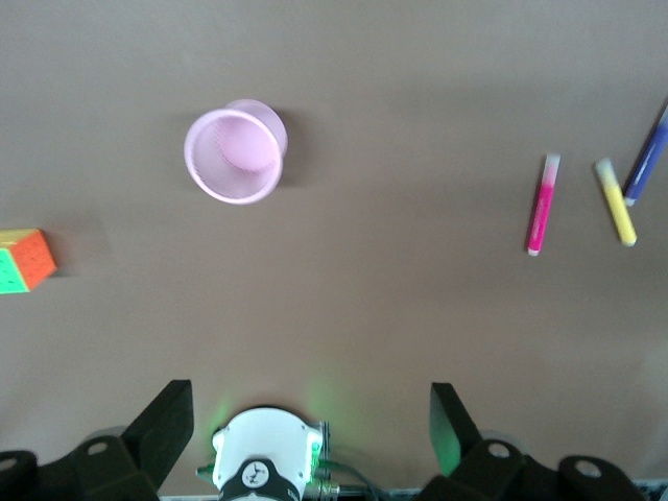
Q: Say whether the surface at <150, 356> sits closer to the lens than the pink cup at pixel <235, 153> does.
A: no
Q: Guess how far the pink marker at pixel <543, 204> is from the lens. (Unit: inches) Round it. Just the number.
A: 20
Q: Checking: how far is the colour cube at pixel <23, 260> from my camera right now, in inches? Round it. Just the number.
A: 19
